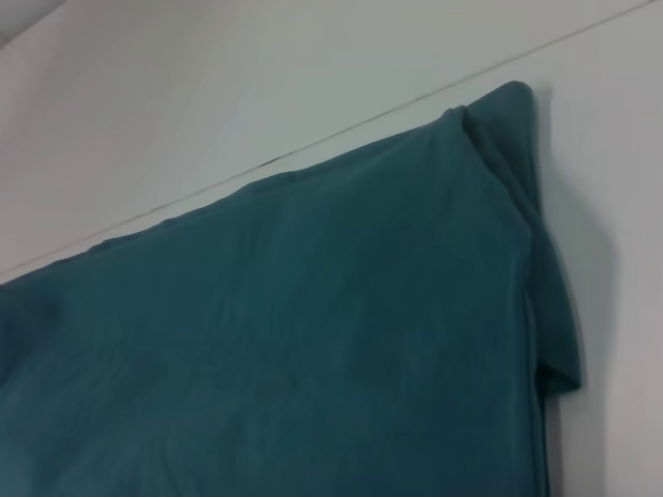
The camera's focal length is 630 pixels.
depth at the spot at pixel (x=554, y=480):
22.2 centimeters.
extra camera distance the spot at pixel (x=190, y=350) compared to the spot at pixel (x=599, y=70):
4.9 centimeters.
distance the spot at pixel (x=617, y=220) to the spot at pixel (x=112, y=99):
56.6 centimeters.
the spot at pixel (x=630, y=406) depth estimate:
22.1 centimeters.
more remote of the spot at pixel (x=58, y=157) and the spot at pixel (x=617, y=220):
The spot at pixel (x=58, y=157).
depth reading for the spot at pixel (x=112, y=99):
67.6 centimeters.
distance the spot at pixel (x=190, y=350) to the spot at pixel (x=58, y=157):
40.5 centimeters.
